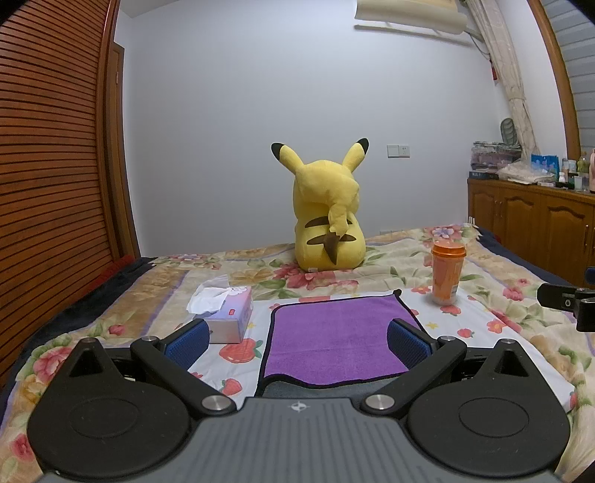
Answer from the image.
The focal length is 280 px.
<question>What distance is the white fruit-print cloth at (x=465, y=323) from the camera at, in mm?</question>
<answer>461 mm.</answer>
<question>distance between the yellow plush toy at (x=327, y=219) and the tissue box at (x=229, y=316), in mm?</question>
<answer>469 mm.</answer>
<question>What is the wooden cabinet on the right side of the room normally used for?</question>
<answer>It is normally used for storing household items.</answer>
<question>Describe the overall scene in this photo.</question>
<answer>A black and grey gripper with blue-padded fingers reaches over a surface covered with a floral spread, where a purple cloth, a tissue box, an orange cup and a yellow plush toy are placed. Behind it is a plain pale wall, with slatted reddish-brown wood on the left. A wooden cabinet with various items on top stands on the right near a curtain.</answer>
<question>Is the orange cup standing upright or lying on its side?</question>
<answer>The orange cup is standing upright.</answer>
